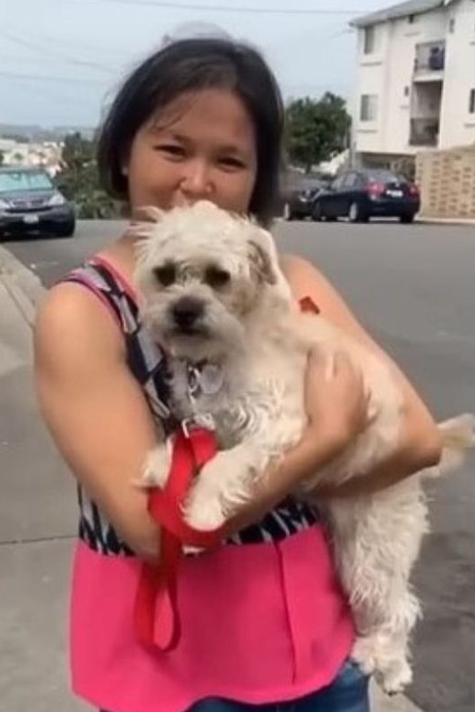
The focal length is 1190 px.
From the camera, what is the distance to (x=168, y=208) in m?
1.77

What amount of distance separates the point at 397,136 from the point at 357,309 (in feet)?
186

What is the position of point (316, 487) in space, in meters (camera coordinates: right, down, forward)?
(0.12, 0.19, 1.74)

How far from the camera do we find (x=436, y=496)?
6.09 m

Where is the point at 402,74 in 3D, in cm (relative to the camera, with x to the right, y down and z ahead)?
(936, -1600, 6766)

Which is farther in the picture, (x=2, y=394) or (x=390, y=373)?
(x=2, y=394)

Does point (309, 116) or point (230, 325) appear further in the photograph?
point (309, 116)

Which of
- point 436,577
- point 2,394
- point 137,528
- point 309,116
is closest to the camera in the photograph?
point 137,528

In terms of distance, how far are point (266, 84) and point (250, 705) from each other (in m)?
0.93

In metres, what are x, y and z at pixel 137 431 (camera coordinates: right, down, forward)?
(-0.14, 0.10, 1.62)

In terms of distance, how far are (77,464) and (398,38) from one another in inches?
2735

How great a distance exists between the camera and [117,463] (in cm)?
160

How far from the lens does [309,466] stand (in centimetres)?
159

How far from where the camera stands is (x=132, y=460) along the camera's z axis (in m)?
1.60

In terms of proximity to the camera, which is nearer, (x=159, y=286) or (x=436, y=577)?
(x=159, y=286)

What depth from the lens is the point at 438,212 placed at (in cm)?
4334

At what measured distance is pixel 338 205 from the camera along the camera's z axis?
35.9 meters

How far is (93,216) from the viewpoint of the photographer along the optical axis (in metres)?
41.3

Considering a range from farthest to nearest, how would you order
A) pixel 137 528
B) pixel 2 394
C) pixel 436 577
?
pixel 2 394, pixel 436 577, pixel 137 528

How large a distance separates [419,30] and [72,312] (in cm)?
6773

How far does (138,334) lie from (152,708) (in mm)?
533

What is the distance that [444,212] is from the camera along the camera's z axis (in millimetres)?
43122

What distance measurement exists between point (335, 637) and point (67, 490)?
14.8ft
